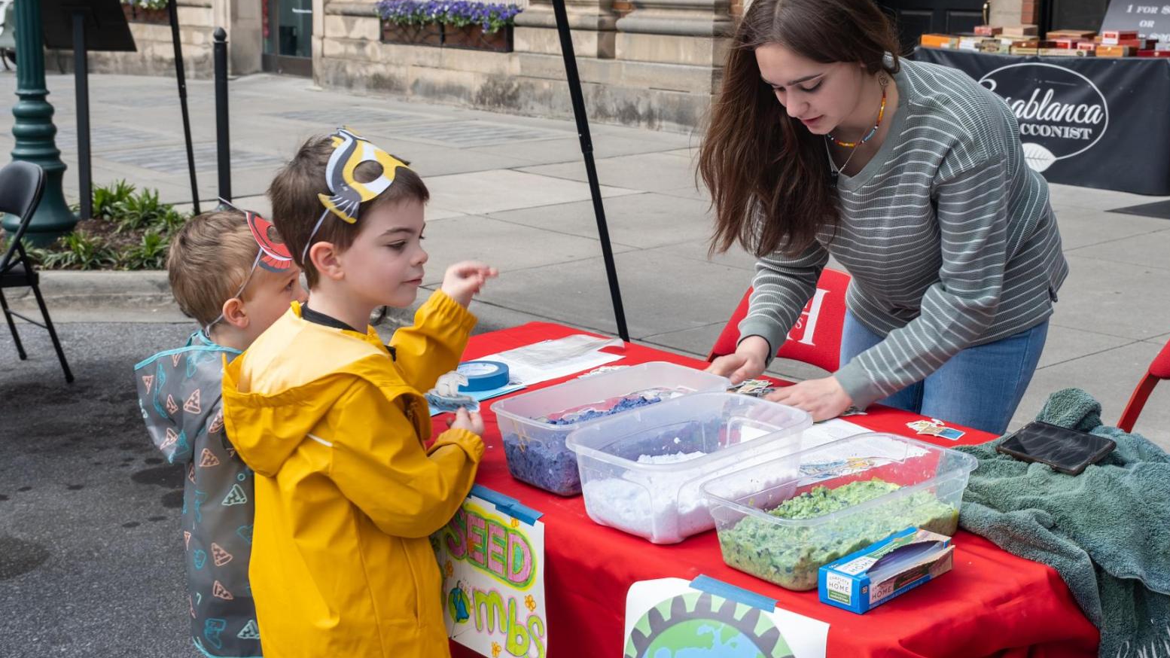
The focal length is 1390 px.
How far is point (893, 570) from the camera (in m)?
2.146
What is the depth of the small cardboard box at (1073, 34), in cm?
1070.3
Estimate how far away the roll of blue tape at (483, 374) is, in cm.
328.3
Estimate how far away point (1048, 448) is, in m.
2.641
